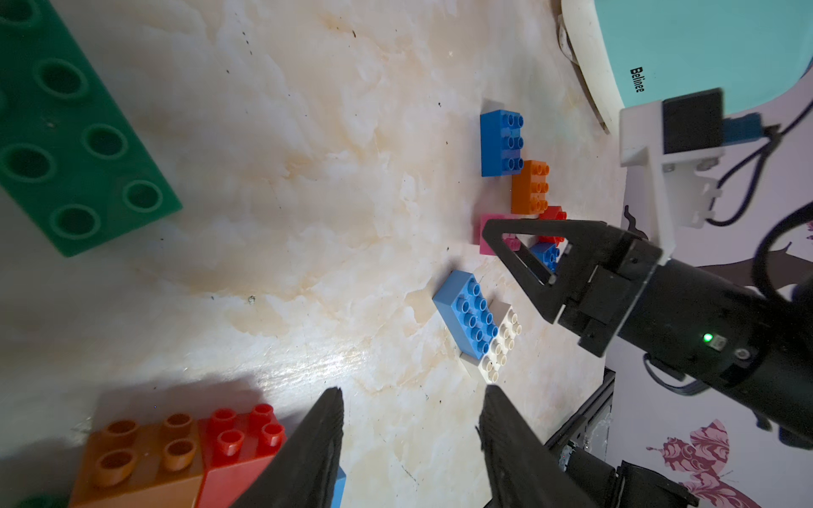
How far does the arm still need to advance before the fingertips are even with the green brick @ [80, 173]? approximately 1.7 cm
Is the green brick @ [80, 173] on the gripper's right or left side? left
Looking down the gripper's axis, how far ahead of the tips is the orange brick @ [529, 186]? approximately 19.9 cm
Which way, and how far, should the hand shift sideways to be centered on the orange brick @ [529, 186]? 11.3 cm right
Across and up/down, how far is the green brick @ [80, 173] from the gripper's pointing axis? 9.2 cm left / 6.9 cm up
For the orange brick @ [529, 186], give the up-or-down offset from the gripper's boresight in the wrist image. 1.3 cm up
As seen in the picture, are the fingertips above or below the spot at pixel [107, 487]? above
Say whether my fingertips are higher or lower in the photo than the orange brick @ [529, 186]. lower
